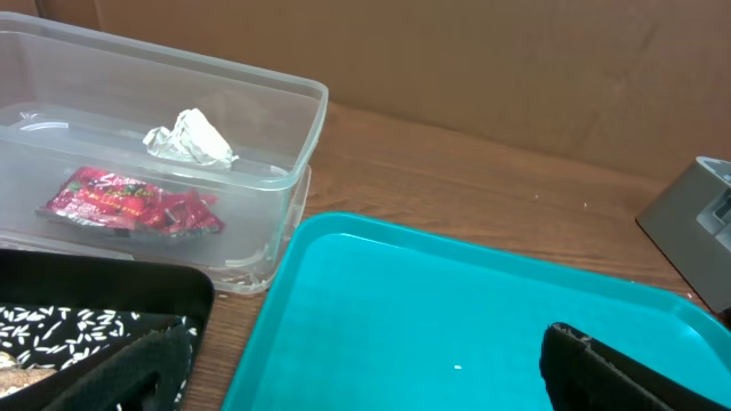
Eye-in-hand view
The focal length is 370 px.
Left or right of the claw is the wad at [191, 138]? left
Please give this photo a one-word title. Containers
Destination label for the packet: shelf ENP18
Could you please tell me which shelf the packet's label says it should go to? Shelf ENP18
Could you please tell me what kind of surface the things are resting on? They are resting on a brown, wood-grain surface.
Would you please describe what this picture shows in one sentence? A clear plastic box holding a red packet and a crumpled white wad sits beside an empty turquoise tray and a black container with white flecks on a dark surface inside, with dark gripper fingers at the bottom edge.
